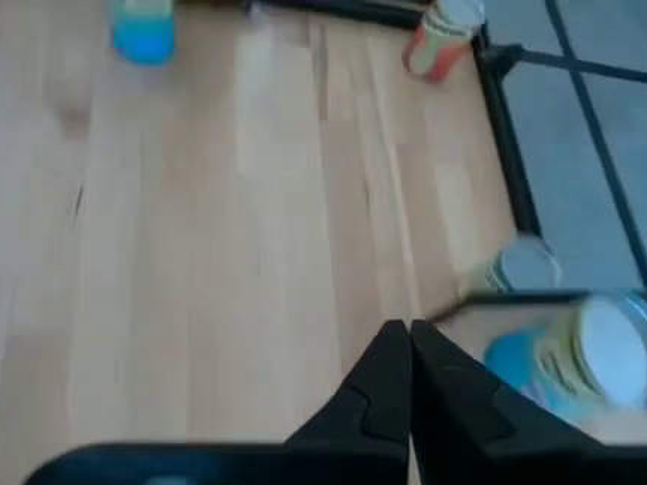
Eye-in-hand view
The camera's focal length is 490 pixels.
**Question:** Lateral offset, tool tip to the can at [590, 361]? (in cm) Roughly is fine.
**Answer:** Best guess: 11 centimetres right.

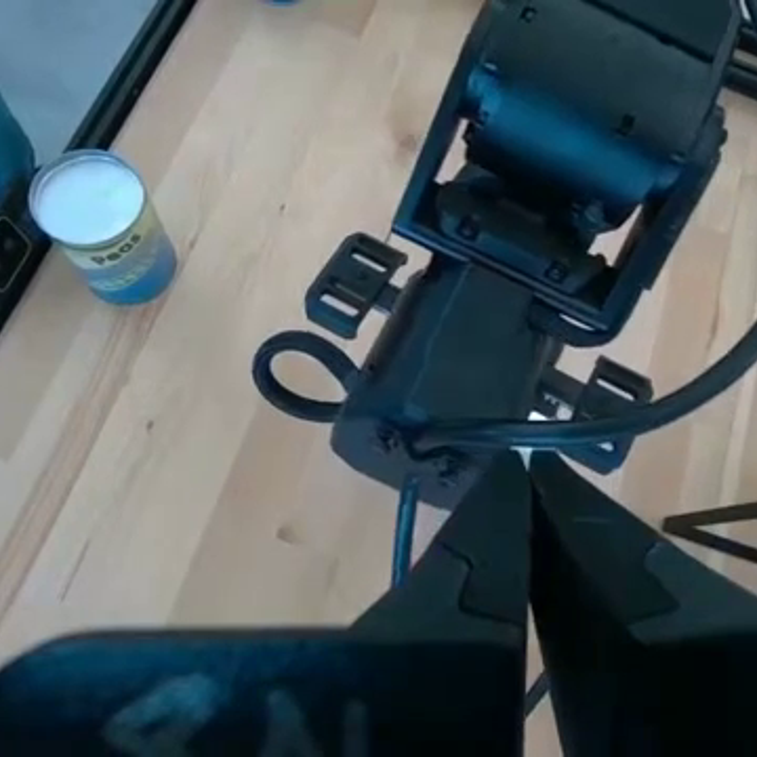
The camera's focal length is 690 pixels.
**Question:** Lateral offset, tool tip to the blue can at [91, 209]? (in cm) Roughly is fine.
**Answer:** Best guess: 25 centimetres left.

